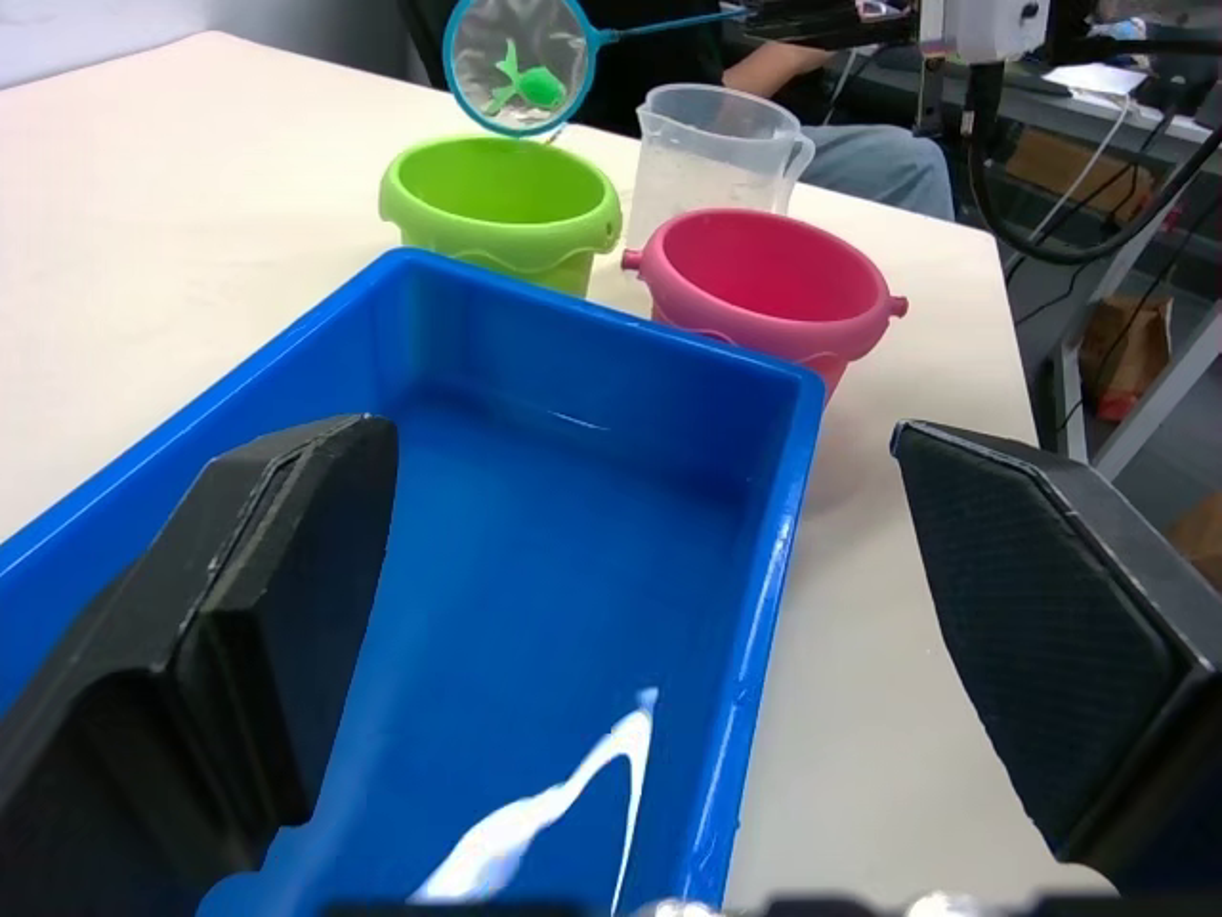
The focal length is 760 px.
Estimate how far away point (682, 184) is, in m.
0.470
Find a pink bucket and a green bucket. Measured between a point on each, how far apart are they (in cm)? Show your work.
Pink bucket: pixel (749, 277), depth: about 40.7 cm
Green bucket: pixel (520, 209), depth: about 43.6 cm
Offset in the image plane: about 13.6 cm
Depth offset = 43.6 - 40.7 = 2.9 cm
Total distance = sqrt(offset in the image plane^2 + depth offset^2) = sqrt(13.6^2 + 2.9^2) = 13.9 cm
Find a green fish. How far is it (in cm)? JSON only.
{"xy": [541, 86], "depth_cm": 40.7}
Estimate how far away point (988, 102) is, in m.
0.297
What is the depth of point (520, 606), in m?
0.284
